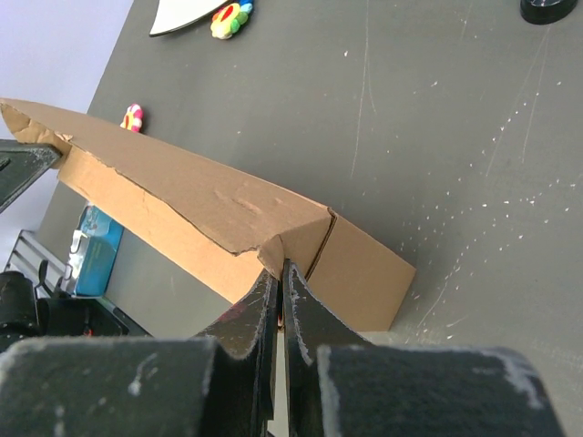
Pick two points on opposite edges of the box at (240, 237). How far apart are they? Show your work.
True span ≈ 31.0 cm
Edge pixels: (59, 167), (401, 300)
Span in pixels = √((401 - 59)² + (300 - 167)²) = 367 px
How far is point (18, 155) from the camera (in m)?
0.280
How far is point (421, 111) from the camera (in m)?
0.342
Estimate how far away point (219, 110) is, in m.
0.488
